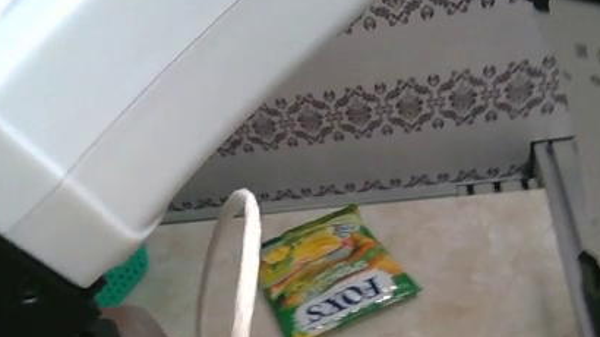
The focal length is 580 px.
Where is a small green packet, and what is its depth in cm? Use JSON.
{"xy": [330, 274], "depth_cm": 56.4}
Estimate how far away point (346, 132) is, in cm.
70.3
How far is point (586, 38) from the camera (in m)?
0.222
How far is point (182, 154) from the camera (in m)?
0.127
